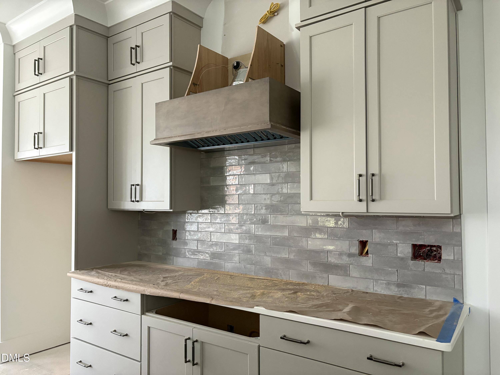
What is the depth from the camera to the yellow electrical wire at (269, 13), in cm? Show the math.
Edge pixels: (278, 2), (263, 23)
Physical size parallel to the image plane ≈ 17.3 cm
Apparent size = √((278 − 263)² + (23 − 2)²) = 26 px
Focal length ≈ 380 px
Distance = focal length × physical size / apparent size = 380 × 17.3 / 26 = 252.8 cm
